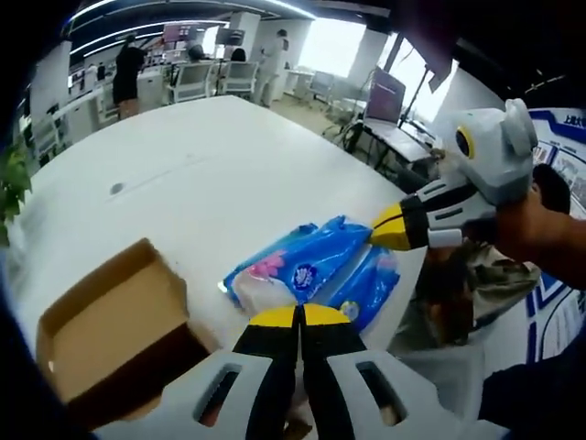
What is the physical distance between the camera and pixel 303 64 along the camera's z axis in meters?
3.721

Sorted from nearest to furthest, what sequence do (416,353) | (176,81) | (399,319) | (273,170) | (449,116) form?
(416,353) < (399,319) < (273,170) < (176,81) < (449,116)

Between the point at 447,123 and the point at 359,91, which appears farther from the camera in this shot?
the point at 359,91

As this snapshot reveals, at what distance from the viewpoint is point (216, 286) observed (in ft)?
0.813

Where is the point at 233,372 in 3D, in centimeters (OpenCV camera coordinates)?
(-2.4, 5.6, 5.0)

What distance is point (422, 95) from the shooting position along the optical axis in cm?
288.2

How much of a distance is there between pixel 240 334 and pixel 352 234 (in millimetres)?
192

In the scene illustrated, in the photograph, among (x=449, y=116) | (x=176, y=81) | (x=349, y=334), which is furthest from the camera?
(x=449, y=116)

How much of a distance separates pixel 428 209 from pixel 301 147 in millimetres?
510

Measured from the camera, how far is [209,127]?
0.566 m

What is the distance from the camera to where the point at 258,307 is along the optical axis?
11.4cm

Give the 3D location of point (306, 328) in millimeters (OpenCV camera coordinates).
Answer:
(3, 50, 78)

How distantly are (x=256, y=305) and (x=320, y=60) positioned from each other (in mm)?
5200

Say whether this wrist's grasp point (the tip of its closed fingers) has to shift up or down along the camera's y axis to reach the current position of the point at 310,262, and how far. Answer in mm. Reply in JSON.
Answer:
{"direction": "up", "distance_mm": 19}

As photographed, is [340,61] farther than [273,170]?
Yes

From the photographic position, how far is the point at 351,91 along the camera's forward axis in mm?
3587

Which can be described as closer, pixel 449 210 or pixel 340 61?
pixel 449 210

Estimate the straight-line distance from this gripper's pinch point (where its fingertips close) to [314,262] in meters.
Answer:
0.025

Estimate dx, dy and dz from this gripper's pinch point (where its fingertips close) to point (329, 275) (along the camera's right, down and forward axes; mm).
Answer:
(23, -10, 7)

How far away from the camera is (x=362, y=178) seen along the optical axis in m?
0.568

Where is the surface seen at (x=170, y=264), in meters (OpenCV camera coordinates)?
(-0.201, 0.072, 0.245)

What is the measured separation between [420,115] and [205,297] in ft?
15.208

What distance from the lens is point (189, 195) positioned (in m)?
0.347

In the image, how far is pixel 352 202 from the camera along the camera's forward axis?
1.533 feet

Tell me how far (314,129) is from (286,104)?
136.5cm

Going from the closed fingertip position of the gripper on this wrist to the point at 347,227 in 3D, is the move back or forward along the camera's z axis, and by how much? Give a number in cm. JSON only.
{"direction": "forward", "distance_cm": 4.7}

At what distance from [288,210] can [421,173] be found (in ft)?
5.789
